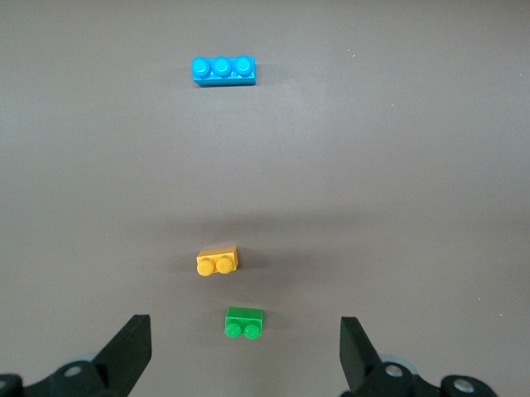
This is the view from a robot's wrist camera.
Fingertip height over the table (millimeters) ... 389
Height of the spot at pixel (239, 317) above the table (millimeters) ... 37
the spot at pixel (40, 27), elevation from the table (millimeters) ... 0
